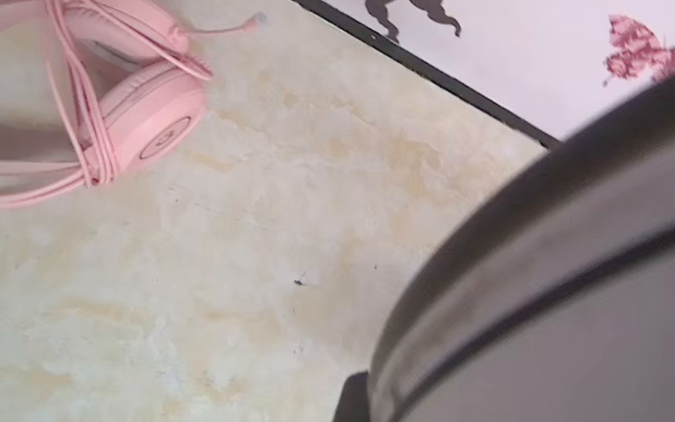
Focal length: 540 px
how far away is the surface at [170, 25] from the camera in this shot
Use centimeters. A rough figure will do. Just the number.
45
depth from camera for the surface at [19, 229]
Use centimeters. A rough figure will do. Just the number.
46
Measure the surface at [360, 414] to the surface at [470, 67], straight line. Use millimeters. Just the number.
721
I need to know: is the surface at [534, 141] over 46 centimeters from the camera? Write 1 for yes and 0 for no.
1
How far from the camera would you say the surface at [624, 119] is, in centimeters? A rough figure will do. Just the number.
6
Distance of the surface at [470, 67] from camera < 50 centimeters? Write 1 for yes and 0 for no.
0
